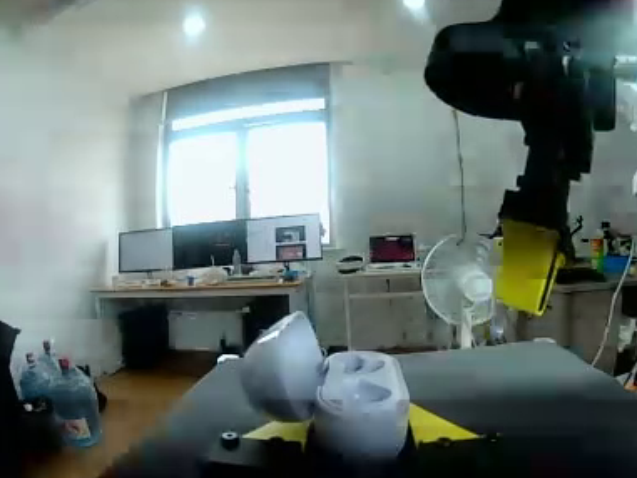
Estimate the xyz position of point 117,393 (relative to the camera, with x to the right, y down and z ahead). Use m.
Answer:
(-1.502, 1.066, 2.086)

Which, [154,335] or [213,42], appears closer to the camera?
[213,42]

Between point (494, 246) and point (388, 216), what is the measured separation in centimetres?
168.6

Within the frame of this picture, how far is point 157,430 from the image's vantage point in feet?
1.248

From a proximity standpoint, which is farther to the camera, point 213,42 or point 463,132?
point 463,132

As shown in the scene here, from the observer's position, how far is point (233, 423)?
40.6 cm

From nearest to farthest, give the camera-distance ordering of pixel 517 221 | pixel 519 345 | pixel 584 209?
pixel 517 221 < pixel 519 345 < pixel 584 209

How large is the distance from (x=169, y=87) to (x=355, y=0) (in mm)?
1886

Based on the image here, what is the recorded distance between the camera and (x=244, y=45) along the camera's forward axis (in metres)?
2.485

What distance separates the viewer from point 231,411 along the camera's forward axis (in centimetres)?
44.2

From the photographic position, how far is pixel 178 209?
3.183 m

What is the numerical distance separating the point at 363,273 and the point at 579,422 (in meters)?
1.974

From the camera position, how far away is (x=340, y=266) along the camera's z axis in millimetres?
2312

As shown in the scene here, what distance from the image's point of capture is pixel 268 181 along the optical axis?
3.080m

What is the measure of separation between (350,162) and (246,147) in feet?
3.177

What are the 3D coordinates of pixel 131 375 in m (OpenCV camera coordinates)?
(-1.585, 1.068, 2.462)

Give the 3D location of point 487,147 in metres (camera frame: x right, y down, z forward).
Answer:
(1.405, -0.807, 2.679)

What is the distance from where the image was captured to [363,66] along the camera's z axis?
283.5 cm

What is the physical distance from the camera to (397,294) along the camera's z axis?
238.3 centimetres

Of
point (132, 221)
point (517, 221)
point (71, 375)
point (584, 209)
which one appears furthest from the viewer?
point (132, 221)

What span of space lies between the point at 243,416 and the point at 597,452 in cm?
44.0

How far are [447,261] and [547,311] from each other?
671 mm

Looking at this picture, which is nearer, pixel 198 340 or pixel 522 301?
pixel 522 301
